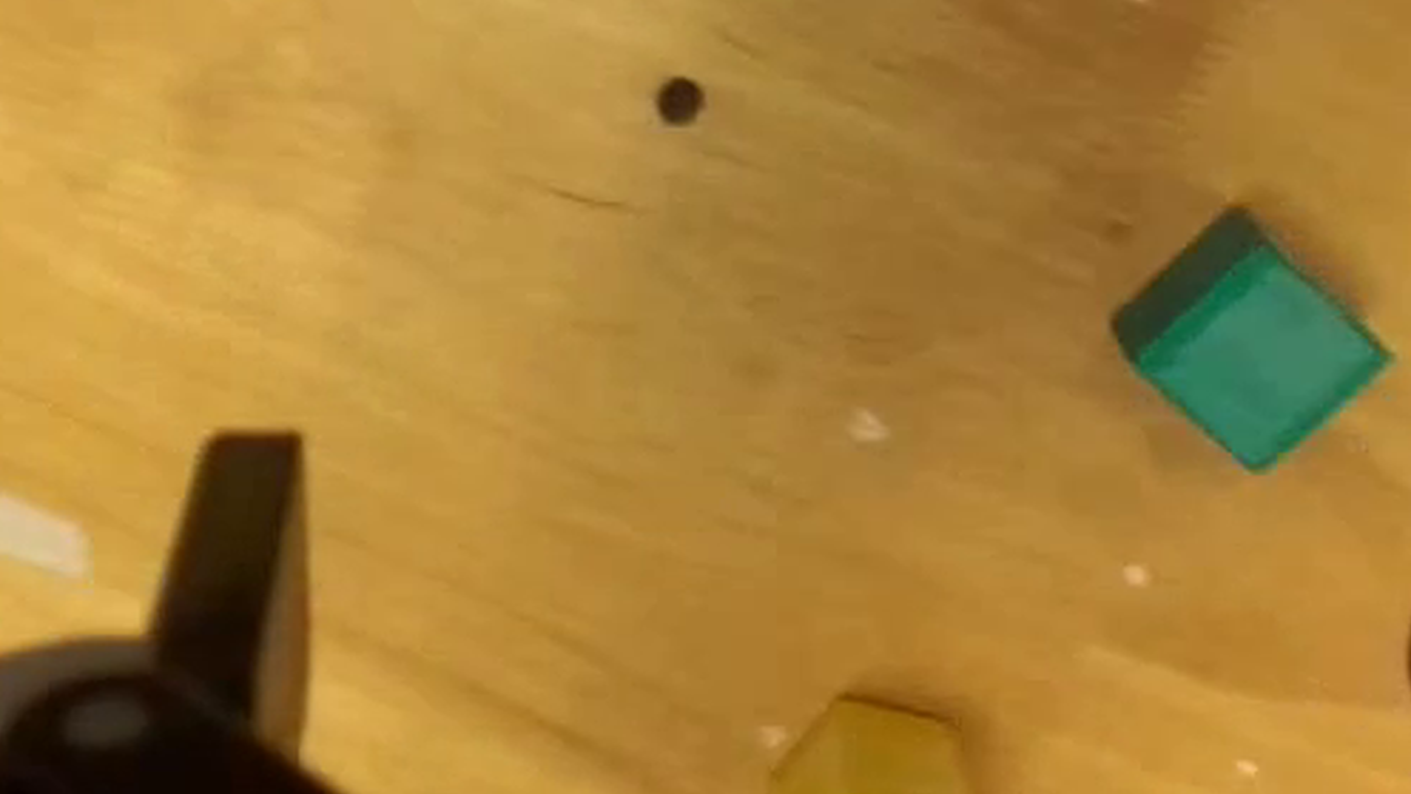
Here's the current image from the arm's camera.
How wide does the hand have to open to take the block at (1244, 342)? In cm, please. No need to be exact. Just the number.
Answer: 4
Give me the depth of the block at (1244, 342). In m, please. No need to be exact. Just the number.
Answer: 0.37
